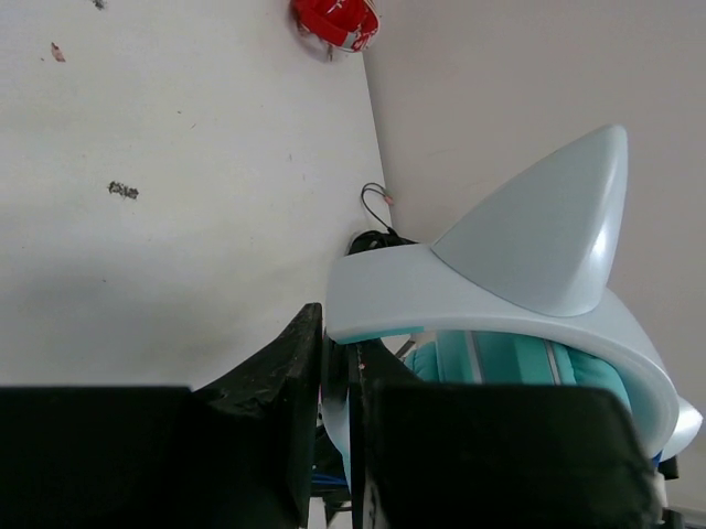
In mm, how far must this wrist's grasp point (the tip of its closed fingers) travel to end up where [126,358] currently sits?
320

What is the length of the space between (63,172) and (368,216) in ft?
1.723

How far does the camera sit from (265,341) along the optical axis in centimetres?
54.9

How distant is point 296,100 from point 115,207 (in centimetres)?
33.7

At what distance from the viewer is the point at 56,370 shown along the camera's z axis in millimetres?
340

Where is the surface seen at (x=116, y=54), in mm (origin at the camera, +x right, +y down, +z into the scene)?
(-219, -199, 397)

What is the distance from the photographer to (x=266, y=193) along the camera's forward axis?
564 mm

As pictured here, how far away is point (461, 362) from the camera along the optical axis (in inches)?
5.31

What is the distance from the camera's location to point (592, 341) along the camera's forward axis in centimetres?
11.0

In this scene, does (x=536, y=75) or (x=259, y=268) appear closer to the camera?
(x=259, y=268)

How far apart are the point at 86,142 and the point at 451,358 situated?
0.375 metres

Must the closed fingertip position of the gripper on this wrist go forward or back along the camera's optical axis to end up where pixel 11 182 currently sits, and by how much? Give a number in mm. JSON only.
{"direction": "forward", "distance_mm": 172}

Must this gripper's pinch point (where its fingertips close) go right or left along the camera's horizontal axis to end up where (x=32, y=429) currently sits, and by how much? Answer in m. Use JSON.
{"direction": "left", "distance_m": 0.018}

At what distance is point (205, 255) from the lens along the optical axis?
1.560ft

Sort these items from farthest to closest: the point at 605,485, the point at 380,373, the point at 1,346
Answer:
the point at 1,346, the point at 380,373, the point at 605,485

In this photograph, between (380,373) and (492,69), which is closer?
(380,373)

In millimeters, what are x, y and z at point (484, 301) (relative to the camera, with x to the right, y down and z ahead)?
(32, 8, 106)

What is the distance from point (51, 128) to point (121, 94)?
0.256 feet

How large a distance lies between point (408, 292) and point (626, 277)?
743 mm

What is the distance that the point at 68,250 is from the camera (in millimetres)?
353

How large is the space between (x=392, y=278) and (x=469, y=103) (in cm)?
74.3

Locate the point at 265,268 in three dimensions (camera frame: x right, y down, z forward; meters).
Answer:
(-0.113, 0.000, 0.557)

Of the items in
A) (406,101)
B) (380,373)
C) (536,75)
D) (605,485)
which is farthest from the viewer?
(406,101)

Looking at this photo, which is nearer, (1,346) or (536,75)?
(1,346)

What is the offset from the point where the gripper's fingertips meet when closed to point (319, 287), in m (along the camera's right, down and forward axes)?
(-0.045, 0.011, 0.506)

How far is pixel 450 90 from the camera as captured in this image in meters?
0.777

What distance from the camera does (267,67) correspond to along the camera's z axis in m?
0.581
